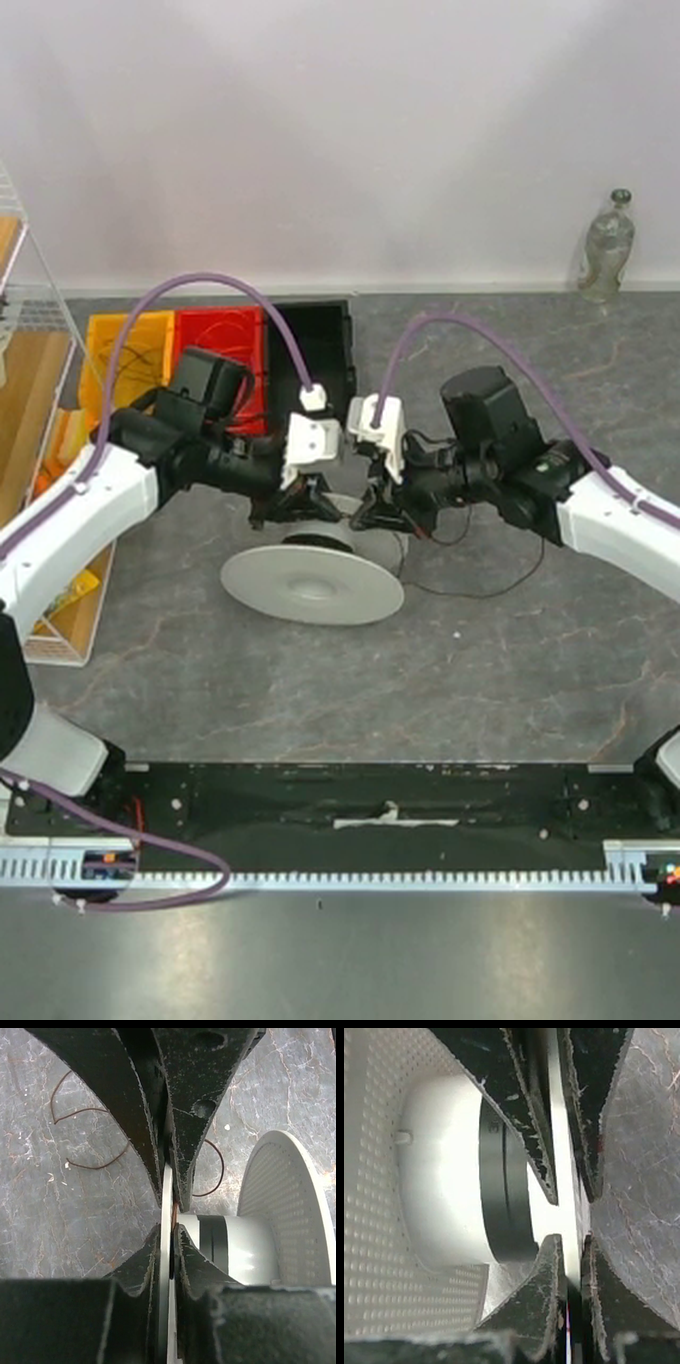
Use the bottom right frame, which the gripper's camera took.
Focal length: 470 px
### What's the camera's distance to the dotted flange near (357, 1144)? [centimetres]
14.9 cm

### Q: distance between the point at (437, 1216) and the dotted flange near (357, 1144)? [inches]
1.6 in

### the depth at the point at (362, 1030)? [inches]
5.9 in

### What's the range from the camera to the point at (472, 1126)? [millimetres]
169 mm

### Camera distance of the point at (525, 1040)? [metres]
0.101 m

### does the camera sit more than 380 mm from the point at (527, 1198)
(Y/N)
N

